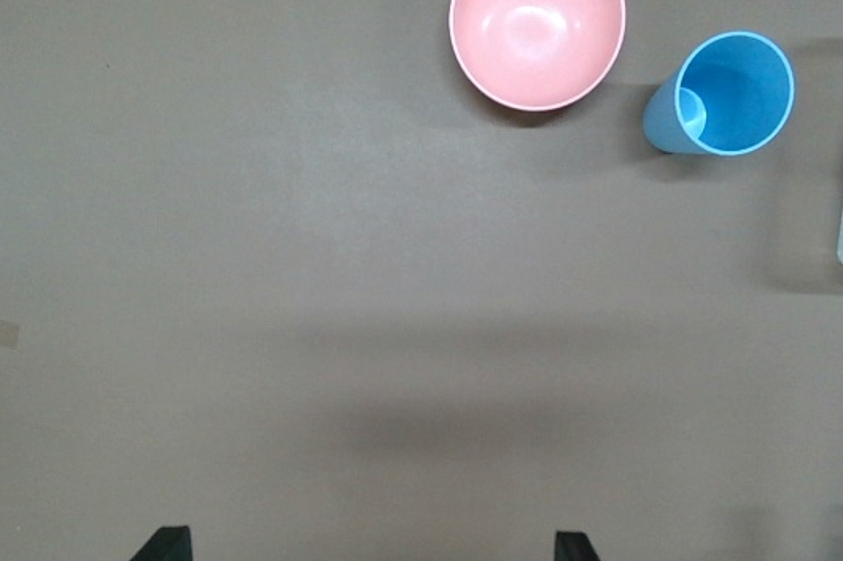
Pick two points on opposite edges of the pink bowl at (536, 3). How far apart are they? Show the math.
Physical span ≈ 13.5 cm
Opposite edges: (450, 23), (624, 23)
Span in pixels = 624 − 450 = 174 px
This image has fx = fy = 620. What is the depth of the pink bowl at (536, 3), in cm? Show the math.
Depth = focal length × physical span / span in pixels = 620 × 13.5 / 174 = 48.1 cm
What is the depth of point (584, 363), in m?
0.565
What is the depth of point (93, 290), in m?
0.559
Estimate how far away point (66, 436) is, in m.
0.580
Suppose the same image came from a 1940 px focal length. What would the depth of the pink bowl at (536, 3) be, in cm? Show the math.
Depth = focal length × physical span / span in pixels = 1940 × 13.5 / 174 = 150.5 cm
